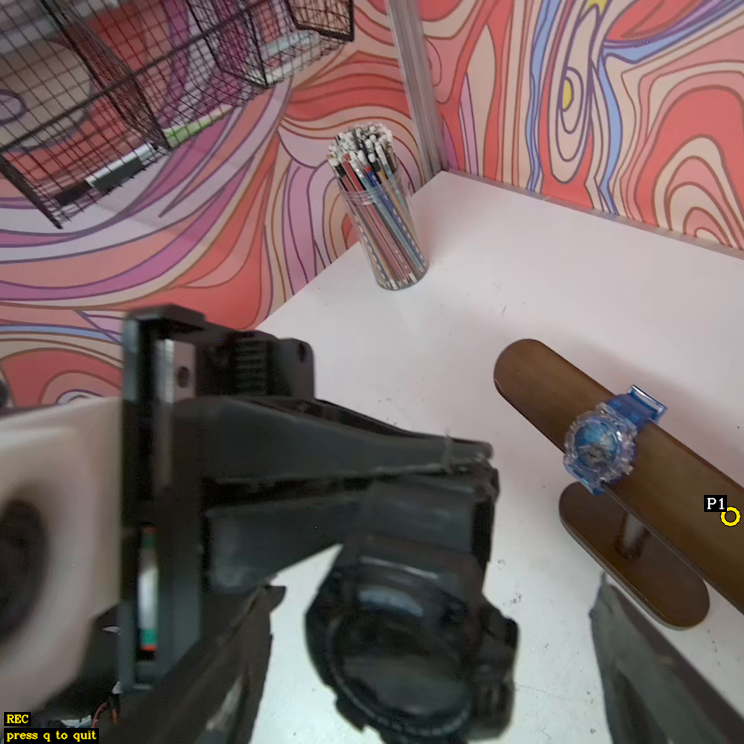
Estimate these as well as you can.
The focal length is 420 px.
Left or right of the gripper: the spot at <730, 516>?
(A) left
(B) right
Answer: B
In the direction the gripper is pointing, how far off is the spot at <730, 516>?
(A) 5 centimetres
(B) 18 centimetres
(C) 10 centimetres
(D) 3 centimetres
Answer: C
